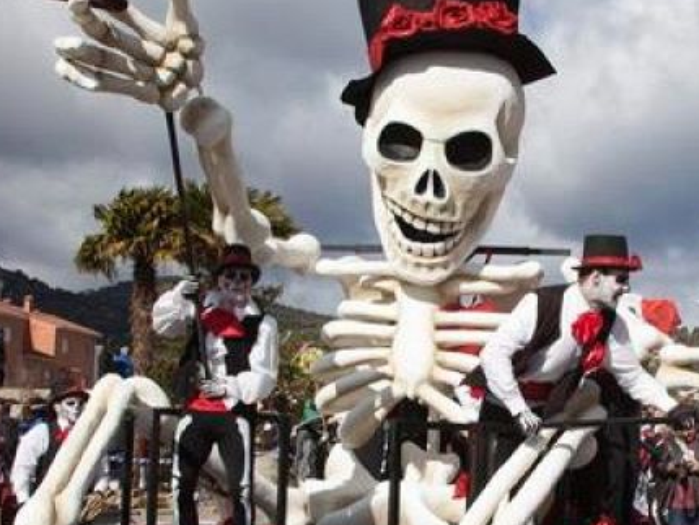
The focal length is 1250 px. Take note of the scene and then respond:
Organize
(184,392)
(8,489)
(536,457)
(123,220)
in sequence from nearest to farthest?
1. (536,457)
2. (184,392)
3. (8,489)
4. (123,220)

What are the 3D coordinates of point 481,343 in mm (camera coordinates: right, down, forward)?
(902, 551, 8542)

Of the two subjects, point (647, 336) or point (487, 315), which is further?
point (487, 315)

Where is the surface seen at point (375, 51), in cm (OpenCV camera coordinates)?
(18, -146, 872)

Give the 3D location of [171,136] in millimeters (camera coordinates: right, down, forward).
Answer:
(-1010, -718, 7178)

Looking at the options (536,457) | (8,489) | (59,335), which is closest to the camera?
(536,457)

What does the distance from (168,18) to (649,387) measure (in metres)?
3.42

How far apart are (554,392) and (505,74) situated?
111 inches

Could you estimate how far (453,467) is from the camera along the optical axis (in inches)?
370

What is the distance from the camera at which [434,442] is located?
31.8 ft

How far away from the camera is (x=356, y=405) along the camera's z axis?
9102 millimetres

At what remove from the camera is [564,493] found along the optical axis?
6.91 meters

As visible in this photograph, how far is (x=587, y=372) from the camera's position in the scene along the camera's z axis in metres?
6.51

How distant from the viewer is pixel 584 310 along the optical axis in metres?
6.44

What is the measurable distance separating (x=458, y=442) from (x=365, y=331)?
126 centimetres

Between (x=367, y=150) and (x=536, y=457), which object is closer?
(x=536, y=457)

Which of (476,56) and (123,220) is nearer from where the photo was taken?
(476,56)

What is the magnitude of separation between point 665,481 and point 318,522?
362cm

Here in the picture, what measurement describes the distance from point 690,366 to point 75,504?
11.5 feet

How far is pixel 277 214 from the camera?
24.8 meters

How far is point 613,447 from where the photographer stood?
6.87 metres

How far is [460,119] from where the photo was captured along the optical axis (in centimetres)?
826

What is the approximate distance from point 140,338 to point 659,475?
562 inches
